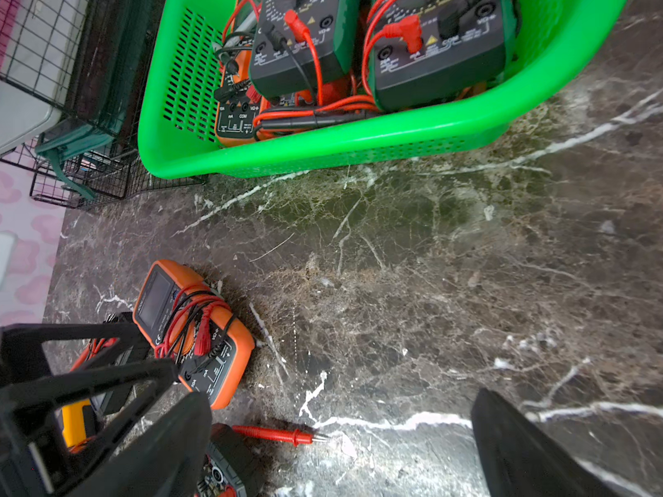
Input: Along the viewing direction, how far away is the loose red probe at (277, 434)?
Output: ~10.0 in
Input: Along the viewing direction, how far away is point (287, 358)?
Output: ~10.8 in
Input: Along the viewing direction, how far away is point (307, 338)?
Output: ~10.5 in
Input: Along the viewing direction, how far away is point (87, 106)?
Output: ~11.8 in
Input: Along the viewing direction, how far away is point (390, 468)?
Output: ~8.3 in
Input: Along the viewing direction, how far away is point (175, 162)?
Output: ~9.8 in
